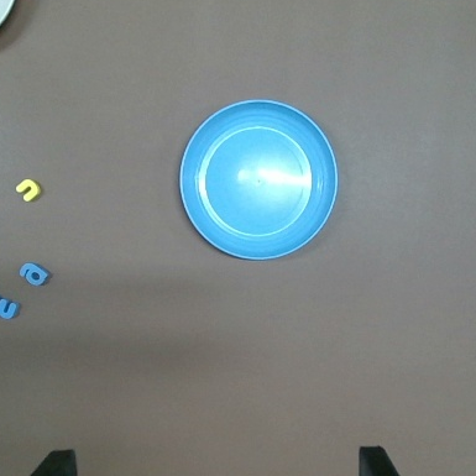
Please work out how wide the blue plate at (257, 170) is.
About 19.6 centimeters
